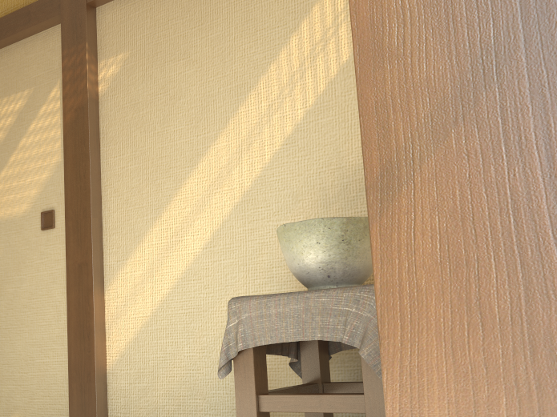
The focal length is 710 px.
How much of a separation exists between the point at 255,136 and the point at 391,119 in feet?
8.66

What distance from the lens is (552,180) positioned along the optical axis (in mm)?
417

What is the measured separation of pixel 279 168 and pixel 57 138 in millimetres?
1420

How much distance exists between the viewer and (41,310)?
3.67 meters

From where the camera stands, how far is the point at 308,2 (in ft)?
9.96

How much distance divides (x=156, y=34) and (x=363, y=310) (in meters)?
2.02

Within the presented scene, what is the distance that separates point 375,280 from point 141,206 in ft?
9.88

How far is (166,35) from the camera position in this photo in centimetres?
343

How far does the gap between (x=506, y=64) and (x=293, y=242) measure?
186 centimetres

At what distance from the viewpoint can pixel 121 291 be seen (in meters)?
3.39

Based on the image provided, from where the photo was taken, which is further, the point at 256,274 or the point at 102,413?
the point at 102,413

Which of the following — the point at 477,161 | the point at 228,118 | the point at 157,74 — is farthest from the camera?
the point at 157,74

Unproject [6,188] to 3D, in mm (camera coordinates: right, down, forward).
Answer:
(-1537, -115, 3932)

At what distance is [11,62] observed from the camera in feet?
13.2

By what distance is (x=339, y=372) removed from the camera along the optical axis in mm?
2762

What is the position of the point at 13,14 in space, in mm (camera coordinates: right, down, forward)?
(-1502, -1104, 3958)

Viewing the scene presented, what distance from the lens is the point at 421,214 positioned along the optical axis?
45 cm

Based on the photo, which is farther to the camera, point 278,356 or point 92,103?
point 92,103

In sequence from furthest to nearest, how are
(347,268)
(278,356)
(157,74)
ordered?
(157,74)
(278,356)
(347,268)

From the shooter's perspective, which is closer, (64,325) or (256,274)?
(256,274)

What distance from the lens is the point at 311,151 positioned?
116 inches

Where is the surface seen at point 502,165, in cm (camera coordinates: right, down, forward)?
(13, -3, 43)

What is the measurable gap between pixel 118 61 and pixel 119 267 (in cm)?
105
